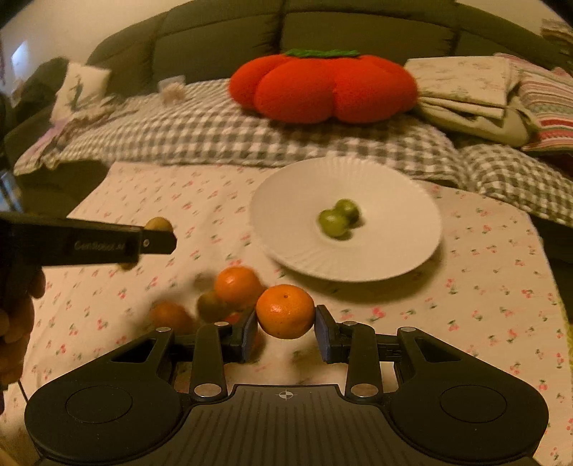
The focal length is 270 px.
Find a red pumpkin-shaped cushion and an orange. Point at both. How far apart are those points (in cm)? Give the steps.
Red pumpkin-shaped cushion: pixel (365, 88), depth ≈ 33.0 cm
Orange: pixel (285, 308), depth ≈ 12.5 cm
Offset across the image ≈ 28.6 cm
Depth offset = 33.0 − 12.5 = 20.5 cm
Distance = √(offset across the image² + depth offset²) = √(28.6² + 20.5²) = 35.2 cm
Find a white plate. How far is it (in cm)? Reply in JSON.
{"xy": [398, 237], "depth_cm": 26.9}
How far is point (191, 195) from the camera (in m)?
0.375
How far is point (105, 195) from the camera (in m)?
0.408
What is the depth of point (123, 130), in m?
0.485
